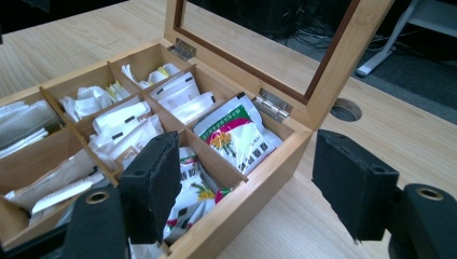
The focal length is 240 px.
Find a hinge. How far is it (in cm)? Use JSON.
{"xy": [268, 103], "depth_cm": 23.0}
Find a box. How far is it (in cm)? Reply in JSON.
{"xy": [227, 75], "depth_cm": 25.5}
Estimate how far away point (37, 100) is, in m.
0.228
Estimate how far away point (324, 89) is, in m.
0.193
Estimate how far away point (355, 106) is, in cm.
34.5
